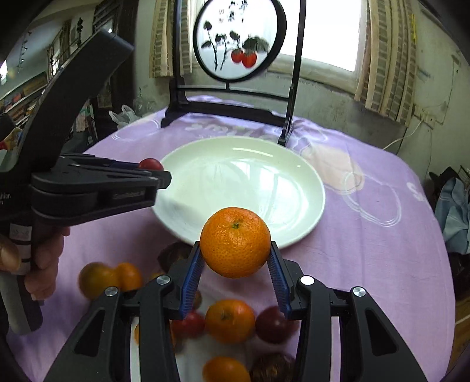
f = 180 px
How far away does the tangerine near <235, 238> sit from the point where this was shot?
a: 31 mm b: 54 mm c: 96 mm
c
Looking at the picture, what's the actual width of the tangerine near <235, 238>?
a: 41 mm b: 26 mm c: 65 mm
a
I'd like the distance from the camera to the cherry tomato near <149, 163>.
a: 165 mm b: 91 mm
a
